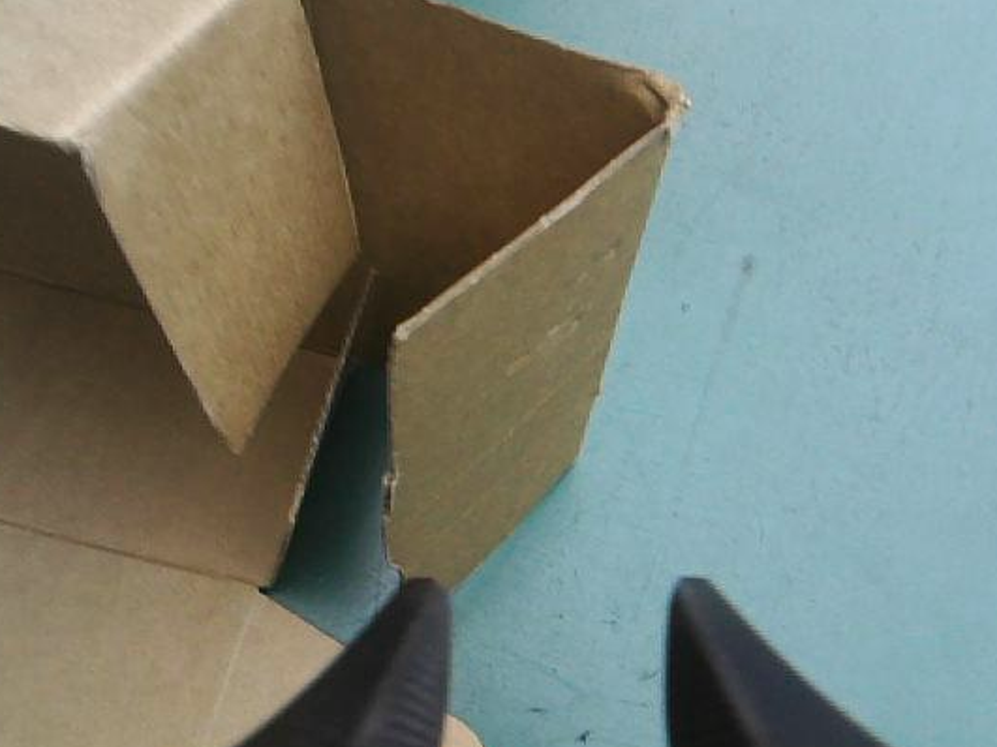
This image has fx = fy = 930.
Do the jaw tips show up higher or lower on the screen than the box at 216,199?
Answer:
In the photo, the jaw tips appear lower than the box at 216,199.
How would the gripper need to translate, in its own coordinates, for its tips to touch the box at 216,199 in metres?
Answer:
Head 0.082 m to the left, 0.038 m up and 0.129 m forward.
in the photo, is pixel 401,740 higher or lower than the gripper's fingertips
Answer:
Pixel 401,740 is lower in the photo.
